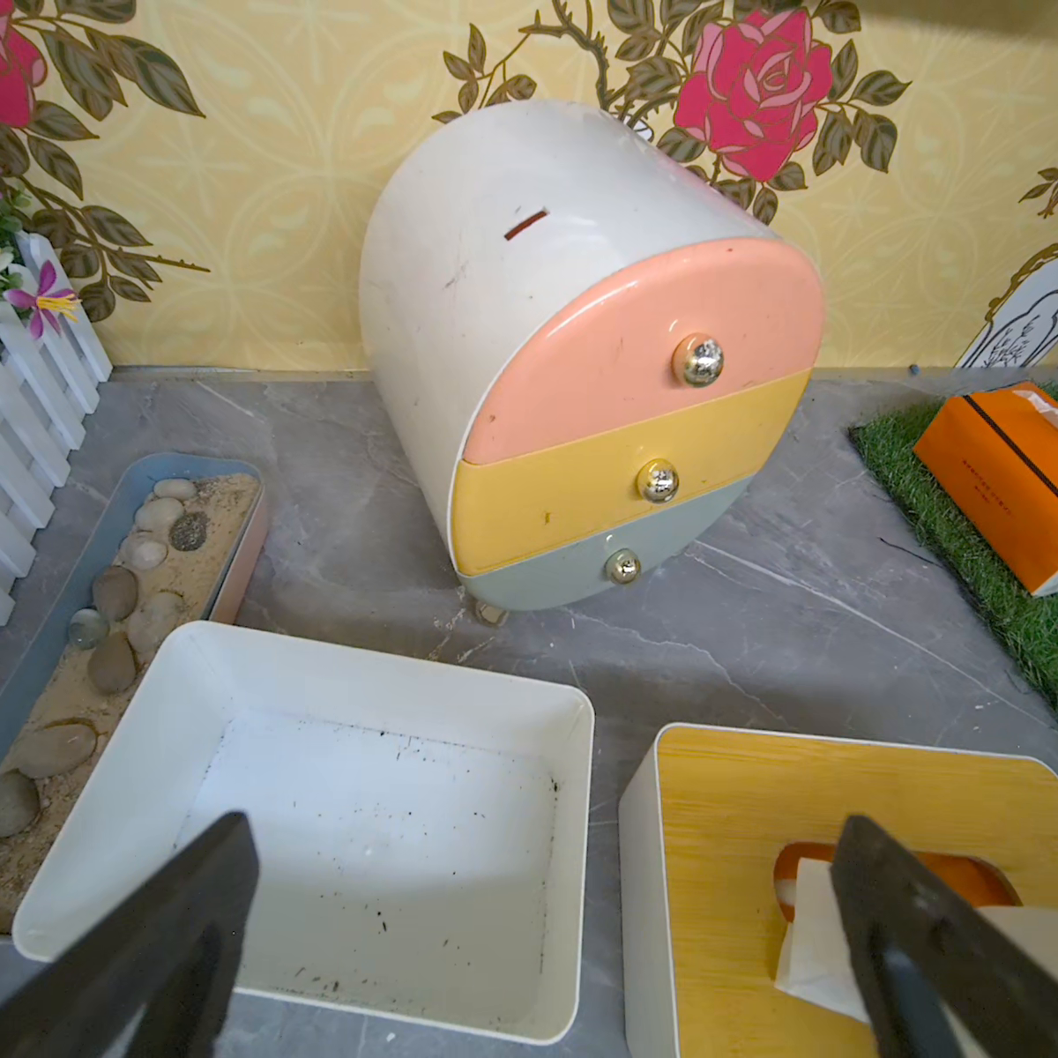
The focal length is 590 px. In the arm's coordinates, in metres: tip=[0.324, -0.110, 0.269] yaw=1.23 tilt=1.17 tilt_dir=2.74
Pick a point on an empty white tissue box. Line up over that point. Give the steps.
Empty white tissue box: at (324, 656)
Going straight down, the gripper lands at: (458, 980)
Offset right in the image ≈ -0.080 m
Offset up in the image ≈ 0.118 m
Image right, in the arm's axes = (cos(yaw), sin(yaw)) = (cos(1.23), sin(1.23)) = (0.334, 0.942)
Image up, in the arm's axes = (-sin(yaw), cos(yaw)) = (-0.942, 0.334)
Move = offset right × image right + offset up × image up = -0.080 × (0.334, 0.942) + 0.118 × (-0.942, 0.334) = (-0.138, -0.036) m
New position = tip + move = (0.324, -0.110) + (-0.138, -0.036) = (0.186, -0.146) m
Length of the move = √((-0.138)² + (-0.036)²) = 0.143 m
Lined up to begin with (within 0.02 m)? 0.143 ≥ 0.02, so no
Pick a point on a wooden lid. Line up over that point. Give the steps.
Wooden lid: at (719, 825)
Going straight down, the gripper lands at: (458, 980)
Offset right in the image ≈ 0.112 m
Offset up in the image ≈ 0.049 m
Image right, in the arm's axes = (cos(yaw), sin(yaw)) = (cos(1.23), sin(1.23)) = (0.334, 0.942)
Image up, in the arm's axes = (-sin(yaw), cos(yaw)) = (-0.942, 0.334)
Move = offset right × image right + offset up × image up = 0.112 × (0.334, 0.942) + 0.049 × (-0.942, 0.334) = (-0.009, 0.122) m
New position = tip + move = (0.324, -0.110) + (-0.009, 0.122) = (0.315, 0.012) m
Length of the move = √((-0.009)² + 0.122²) = 0.122 m
Lined up to begin with (within 0.02 m)? 0.122 ≥ 0.02, so no
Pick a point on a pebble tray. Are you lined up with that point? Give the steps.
Pebble tray: at (97, 660)
Going straight down, the gripper lands at: (458, 980)
Offset right in the image ≈ -0.213 m
Offset up in the image ≈ 0.131 m
Image right, in the arm's axes = (cos(yaw), sin(yaw)) = (cos(1.23), sin(1.23)) = (0.334, 0.942)
Image up, in the arm's axes = (-sin(yaw), cos(yaw)) = (-0.942, 0.334)
Move = offset right × image right + offset up × image up = -0.213 × (0.334, 0.942) + 0.131 × (-0.942, 0.334) = (-0.195, -0.157) m
New position = tip + move = (0.324, -0.110) + (-0.195, -0.157) = (0.129, -0.267) m
Length of the move = √((-0.195)² + (-0.157)²) = 0.250 m
Lined up (within 0.02 m)? 0.250 ≥ 0.02, so no
